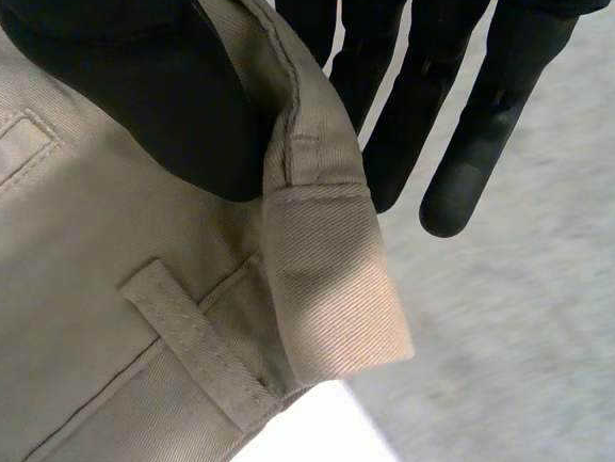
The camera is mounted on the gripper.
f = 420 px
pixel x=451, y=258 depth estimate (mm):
557
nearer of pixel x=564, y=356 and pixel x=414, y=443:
pixel x=564, y=356
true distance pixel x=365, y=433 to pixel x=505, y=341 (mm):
228
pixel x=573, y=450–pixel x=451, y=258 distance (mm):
274
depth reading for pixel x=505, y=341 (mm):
535
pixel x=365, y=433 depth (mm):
582
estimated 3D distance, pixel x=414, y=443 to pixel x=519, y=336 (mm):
212
